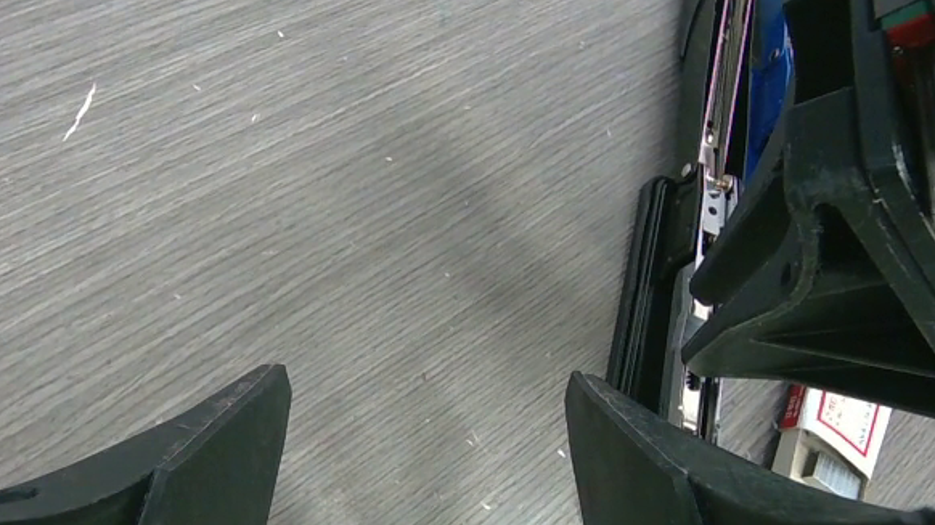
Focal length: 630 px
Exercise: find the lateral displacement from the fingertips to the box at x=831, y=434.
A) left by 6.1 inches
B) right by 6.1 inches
B
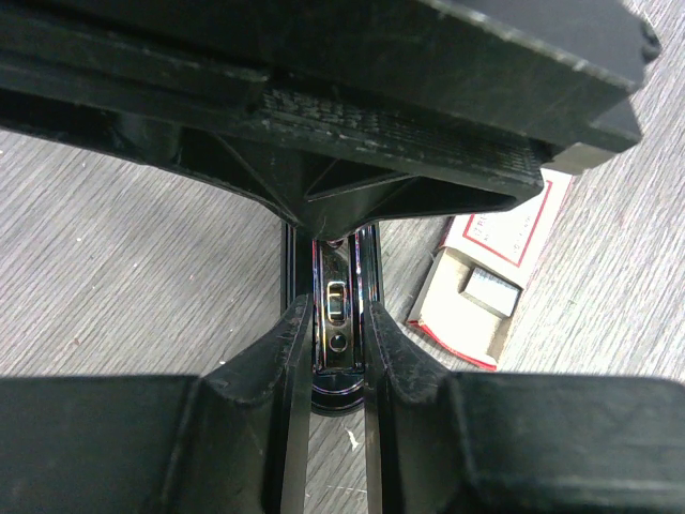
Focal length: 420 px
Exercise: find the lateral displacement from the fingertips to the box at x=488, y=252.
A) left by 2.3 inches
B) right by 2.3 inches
B
